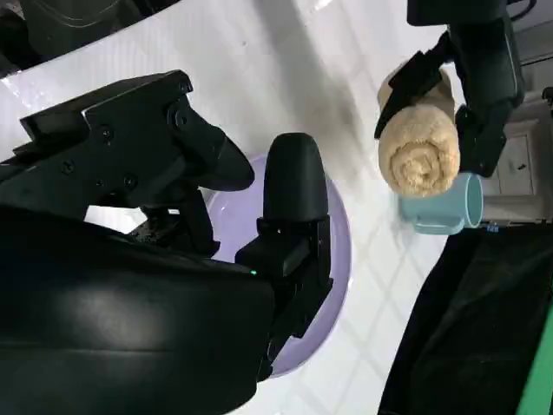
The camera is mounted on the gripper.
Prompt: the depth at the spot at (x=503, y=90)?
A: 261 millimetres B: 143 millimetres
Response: A: 261 millimetres

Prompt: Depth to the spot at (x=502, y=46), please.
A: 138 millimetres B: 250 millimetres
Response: B: 250 millimetres

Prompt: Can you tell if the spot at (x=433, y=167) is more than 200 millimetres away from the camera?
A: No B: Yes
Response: B: Yes

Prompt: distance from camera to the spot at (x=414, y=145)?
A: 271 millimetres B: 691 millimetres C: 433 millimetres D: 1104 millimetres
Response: A: 271 millimetres

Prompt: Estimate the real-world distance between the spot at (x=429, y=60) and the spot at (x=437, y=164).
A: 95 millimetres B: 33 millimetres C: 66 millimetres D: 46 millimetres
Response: A: 95 millimetres

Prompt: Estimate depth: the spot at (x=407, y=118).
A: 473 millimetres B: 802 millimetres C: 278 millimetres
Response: C: 278 millimetres

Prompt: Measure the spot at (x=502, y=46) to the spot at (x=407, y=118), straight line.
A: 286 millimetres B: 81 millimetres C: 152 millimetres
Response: B: 81 millimetres

